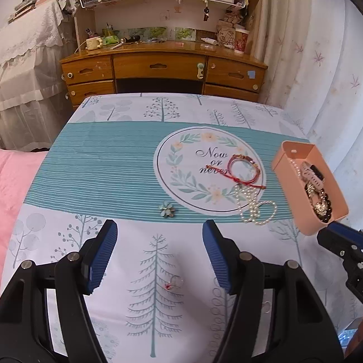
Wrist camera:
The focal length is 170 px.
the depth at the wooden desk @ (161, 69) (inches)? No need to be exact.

30 inches.

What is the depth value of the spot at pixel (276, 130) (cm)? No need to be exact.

40 centimetres.

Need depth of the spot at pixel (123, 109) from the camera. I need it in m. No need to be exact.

0.39 metres.

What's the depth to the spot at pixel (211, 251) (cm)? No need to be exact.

10 centimetres.

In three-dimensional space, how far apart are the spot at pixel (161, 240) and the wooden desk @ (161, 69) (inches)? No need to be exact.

34 inches.

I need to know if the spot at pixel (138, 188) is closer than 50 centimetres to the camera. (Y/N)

Y.

